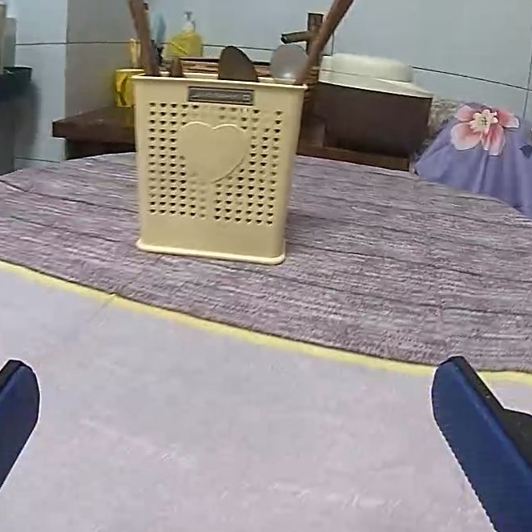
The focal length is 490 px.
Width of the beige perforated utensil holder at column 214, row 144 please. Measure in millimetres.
129 millimetres
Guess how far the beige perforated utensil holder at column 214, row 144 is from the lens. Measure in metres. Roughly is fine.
0.39 metres
